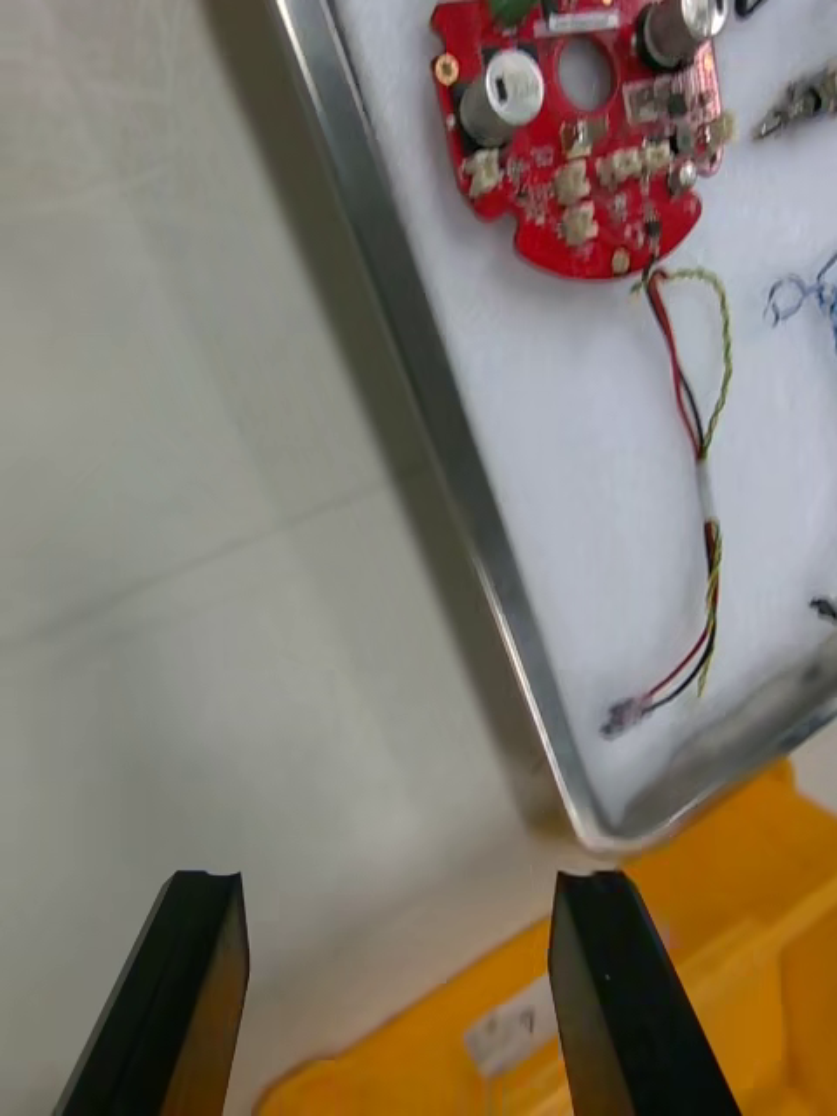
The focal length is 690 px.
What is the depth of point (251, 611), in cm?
20.4
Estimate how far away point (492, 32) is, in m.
0.178
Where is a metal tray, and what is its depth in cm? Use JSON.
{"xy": [776, 719], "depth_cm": 30.0}
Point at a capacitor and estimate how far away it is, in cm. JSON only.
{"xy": [510, 91], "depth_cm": 17.5}
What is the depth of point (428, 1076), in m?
0.262
